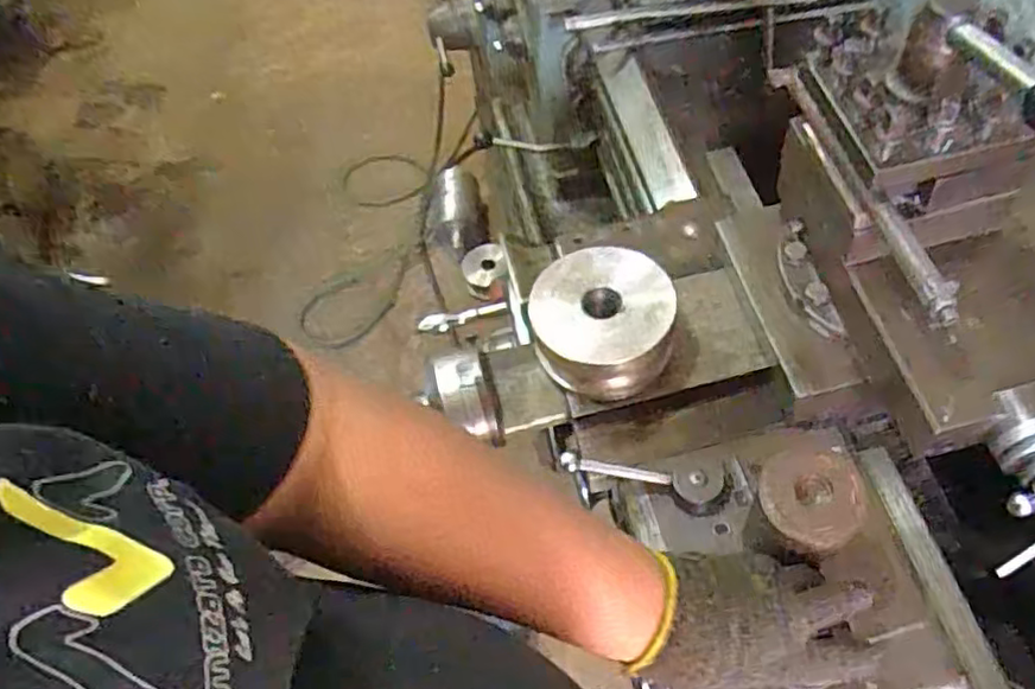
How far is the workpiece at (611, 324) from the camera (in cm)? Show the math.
Endpoints: (602, 245), (602, 404)
Physical size ≈ 14.2 cm
Size in the image = 404 − 245 = 159 px
Focal length ≈ 740 px
Depth = focal length × physical size ÷ size in the image = 740 × 14.2 ÷ 159 = 66.1 cm
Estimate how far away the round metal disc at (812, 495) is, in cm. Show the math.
Endpoints: (812, 444), (812, 559)
Physical size ≈ 8.1 cm
Size in the image = 559 − 444 = 115 px
Depth = focal length × physical size ÷ size in the image = 740 × 8.1 ÷ 115 = 52.1 cm
